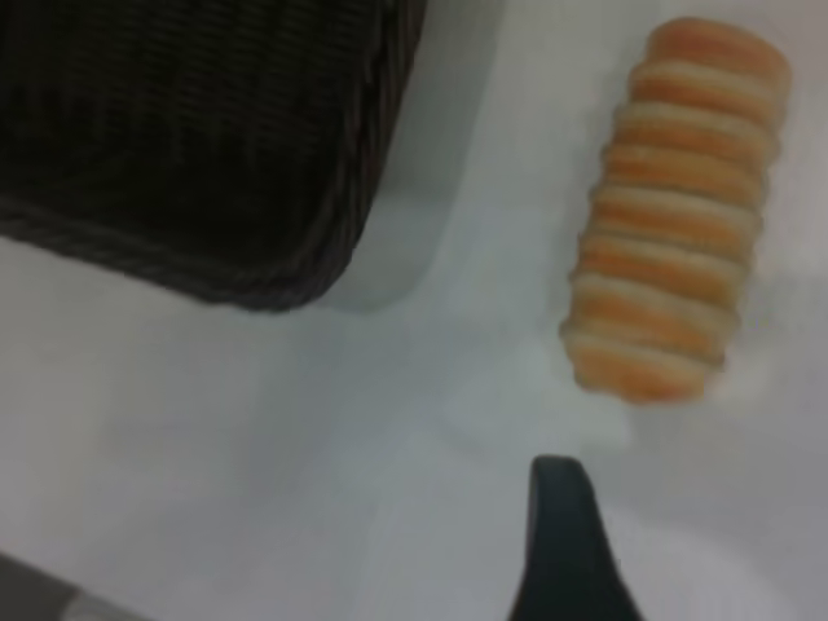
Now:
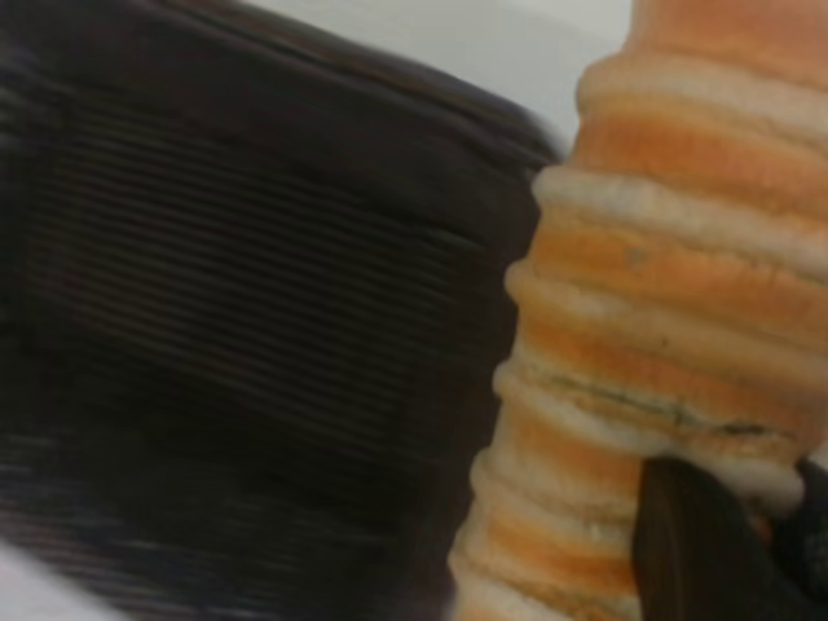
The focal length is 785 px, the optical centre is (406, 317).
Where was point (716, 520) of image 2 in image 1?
on the gripper
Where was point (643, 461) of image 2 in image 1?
moved
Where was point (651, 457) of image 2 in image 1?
moved
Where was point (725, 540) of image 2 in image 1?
on the gripper
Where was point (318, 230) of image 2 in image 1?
out of view
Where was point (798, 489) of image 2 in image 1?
on the gripper
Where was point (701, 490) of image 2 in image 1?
on the gripper
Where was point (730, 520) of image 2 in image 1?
on the gripper
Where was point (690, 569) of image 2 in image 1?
on the gripper
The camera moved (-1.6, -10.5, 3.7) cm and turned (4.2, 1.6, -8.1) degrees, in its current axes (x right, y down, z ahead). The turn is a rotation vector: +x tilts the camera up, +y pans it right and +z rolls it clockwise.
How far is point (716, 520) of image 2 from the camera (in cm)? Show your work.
Match in image 1: it moves with the camera, so can't triangulate
Depth ≈ 10.2 cm
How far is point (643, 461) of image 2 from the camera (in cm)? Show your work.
Match in image 1: it moved, so can't triangulate
Depth ≈ 12.1 cm
